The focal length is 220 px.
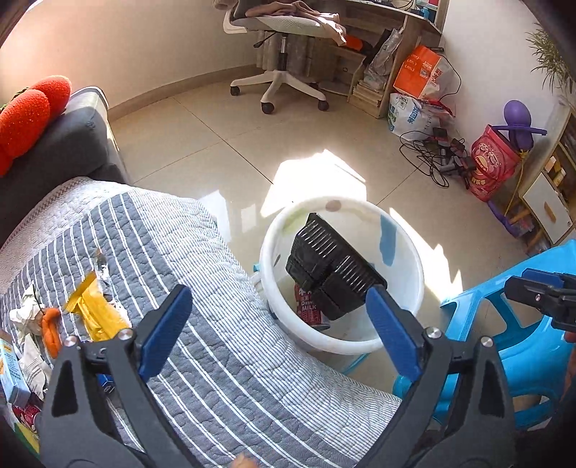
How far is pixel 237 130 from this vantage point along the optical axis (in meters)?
0.885

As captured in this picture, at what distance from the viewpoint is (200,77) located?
3.868ft

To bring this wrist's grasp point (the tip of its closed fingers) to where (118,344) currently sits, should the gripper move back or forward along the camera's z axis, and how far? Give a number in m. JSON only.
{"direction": "back", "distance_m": 0.073}

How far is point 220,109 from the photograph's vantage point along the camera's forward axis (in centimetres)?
100.4

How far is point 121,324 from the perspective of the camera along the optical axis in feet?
0.557

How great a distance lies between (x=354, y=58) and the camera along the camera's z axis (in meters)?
1.098

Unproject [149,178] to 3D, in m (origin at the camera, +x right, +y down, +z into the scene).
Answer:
(-0.462, -0.174, 0.690)

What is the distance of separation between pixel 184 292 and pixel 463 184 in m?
1.309

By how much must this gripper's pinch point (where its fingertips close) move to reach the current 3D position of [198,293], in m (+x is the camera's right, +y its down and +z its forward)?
(-0.084, 0.037, 0.086)

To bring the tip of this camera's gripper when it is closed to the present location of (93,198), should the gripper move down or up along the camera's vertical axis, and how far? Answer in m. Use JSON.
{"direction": "up", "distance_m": 0.081}

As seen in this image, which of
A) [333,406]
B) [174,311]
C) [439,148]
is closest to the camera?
[174,311]

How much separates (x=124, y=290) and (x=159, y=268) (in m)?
0.054

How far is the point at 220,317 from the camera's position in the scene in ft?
0.677

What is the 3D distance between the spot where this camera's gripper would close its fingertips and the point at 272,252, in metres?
0.083

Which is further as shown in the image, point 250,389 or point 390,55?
point 390,55

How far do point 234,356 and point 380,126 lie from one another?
1268 mm

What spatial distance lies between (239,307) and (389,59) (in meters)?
1.293

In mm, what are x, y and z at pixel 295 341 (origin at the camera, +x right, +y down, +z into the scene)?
(19, 124, 217)

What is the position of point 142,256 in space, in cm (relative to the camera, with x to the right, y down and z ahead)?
(-16.6, 3.7, 23.4)

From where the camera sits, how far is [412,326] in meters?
0.071

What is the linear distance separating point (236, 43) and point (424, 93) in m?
1.251

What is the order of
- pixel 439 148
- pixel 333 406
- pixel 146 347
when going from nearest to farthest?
pixel 146 347, pixel 333 406, pixel 439 148

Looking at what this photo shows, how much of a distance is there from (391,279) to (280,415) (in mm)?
213

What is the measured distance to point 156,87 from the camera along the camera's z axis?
3.446ft

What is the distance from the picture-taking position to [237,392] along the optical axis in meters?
0.165

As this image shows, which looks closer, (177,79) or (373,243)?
(373,243)

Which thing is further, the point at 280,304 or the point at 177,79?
the point at 177,79
